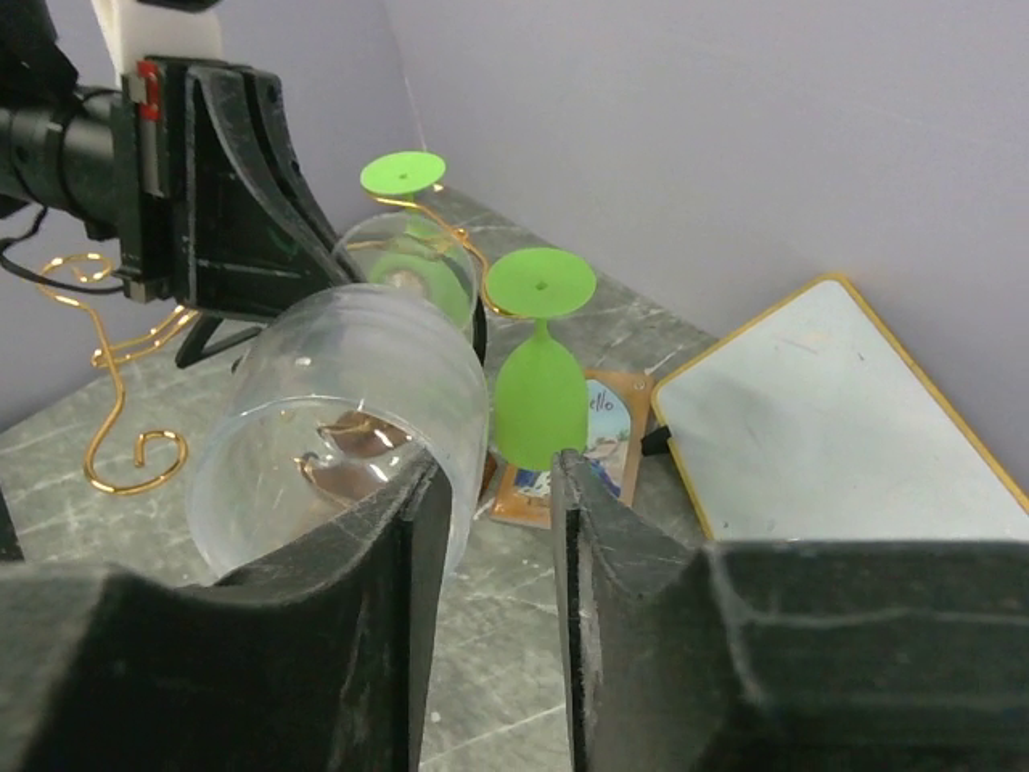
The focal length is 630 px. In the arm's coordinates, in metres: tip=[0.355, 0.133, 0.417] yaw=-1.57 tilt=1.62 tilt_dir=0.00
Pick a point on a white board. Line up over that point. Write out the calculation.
White board: at (812, 433)
Spot straight below the gripper: below the image
Error right in the image ≈ 0.206 m
Error up in the image ≈ 0.231 m
Image right, in the arm's axes = (cos(yaw), sin(yaw)) = (cos(-1.57), sin(-1.57)) = (0.001, -1.000)
Image up, in the arm's axes = (-sin(yaw), cos(yaw)) = (1.000, 0.001)
Move = error right · image right + error up · image up = 0.206 · (0.001, -1.000) + 0.231 · (1.000, 0.001) = (0.231, -0.206) m
Target = tip + move = (0.355, 0.133) + (0.231, -0.206) = (0.586, -0.073) m
Distance to move = √(0.231² + (-0.206)²) = 0.310 m
Already lined up (within 0.02 m)? 0.310 ≥ 0.02, so no
